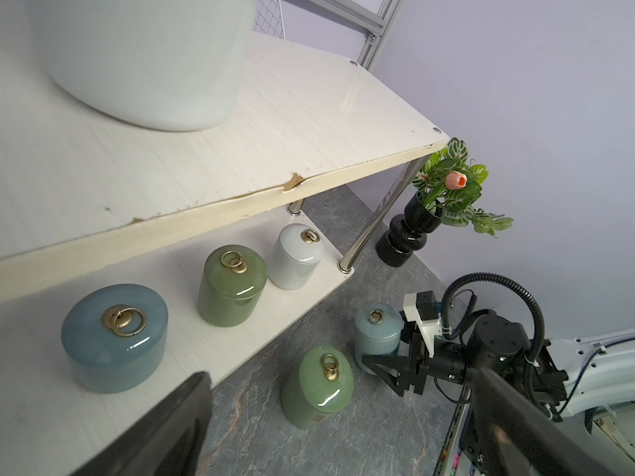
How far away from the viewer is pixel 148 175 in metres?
0.10

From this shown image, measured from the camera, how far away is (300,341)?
465mm

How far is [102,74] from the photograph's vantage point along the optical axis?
0.10m

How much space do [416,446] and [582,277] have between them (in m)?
0.55

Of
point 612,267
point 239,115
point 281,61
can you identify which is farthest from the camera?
point 612,267

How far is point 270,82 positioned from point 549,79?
0.66m

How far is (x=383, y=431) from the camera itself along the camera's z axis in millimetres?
425

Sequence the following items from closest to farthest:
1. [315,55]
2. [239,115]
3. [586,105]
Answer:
[239,115]
[315,55]
[586,105]

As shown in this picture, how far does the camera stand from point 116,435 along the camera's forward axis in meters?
0.27

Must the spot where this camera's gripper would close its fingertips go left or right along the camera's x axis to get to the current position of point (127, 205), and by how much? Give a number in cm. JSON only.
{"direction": "left", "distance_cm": 6.8}

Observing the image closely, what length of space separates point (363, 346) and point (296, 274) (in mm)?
152

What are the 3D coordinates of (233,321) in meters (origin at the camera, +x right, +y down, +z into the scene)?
(-0.106, 0.101, 0.356)

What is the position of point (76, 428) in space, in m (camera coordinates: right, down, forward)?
(-0.216, 0.161, 0.260)

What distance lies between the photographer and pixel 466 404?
1.680 ft

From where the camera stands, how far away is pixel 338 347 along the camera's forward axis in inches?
19.14

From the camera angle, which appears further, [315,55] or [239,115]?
[315,55]

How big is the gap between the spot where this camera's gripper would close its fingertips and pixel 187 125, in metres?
0.12

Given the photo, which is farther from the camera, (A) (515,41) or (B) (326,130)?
(A) (515,41)

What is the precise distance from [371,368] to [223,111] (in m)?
0.40

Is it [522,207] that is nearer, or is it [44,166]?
[44,166]

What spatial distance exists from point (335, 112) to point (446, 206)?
1.312 ft

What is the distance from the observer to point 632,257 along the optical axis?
525 millimetres

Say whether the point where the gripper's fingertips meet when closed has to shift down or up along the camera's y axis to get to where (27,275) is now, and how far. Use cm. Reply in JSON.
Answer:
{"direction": "up", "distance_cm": 4.0}

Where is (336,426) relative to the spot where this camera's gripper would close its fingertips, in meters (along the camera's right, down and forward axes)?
(0.023, 0.214, 0.307)

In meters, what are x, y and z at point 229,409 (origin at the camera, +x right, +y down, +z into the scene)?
(-0.115, 0.213, 0.366)

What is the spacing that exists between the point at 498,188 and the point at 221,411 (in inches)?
28.97

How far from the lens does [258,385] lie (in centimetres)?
39.8
